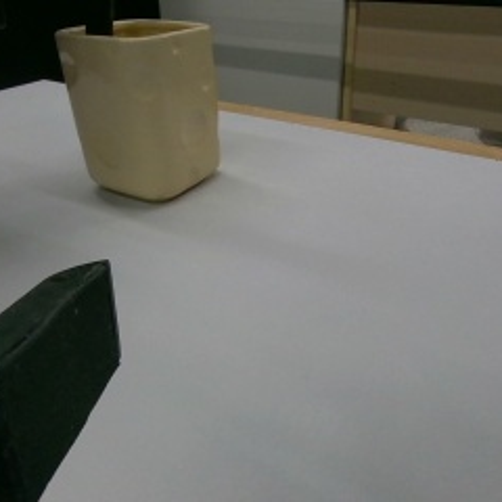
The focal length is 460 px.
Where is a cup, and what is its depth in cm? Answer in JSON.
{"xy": [141, 74], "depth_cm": 27.1}
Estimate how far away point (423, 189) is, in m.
0.342
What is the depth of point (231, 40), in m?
1.604
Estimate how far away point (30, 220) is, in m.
0.307
